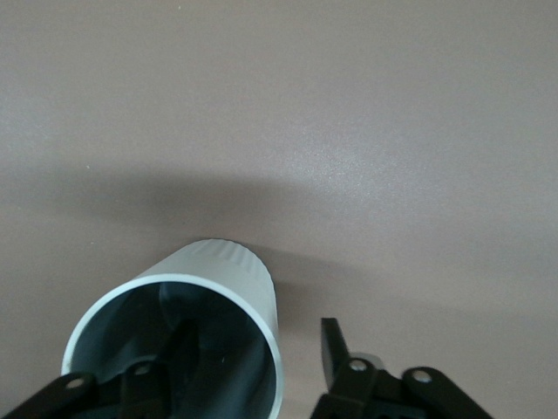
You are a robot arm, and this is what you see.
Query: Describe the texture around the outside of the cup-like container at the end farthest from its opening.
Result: It has a band of short, evenly spaced ridges running around it.
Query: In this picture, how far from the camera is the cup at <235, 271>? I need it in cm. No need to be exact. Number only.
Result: 15
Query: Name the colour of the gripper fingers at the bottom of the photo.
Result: The gripper fingers are black.
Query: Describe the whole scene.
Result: A white, cup-like cylindrical container with a dark interior is near the bottom left, with its open end facing the camera. Black gripper fingers with visible screws reach in from the bottom edge, one of them overlapping the container's opening. The rest of the view is a plain greyish-beige surface with soft shadows.
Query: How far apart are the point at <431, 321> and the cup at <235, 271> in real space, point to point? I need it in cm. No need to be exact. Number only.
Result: 14
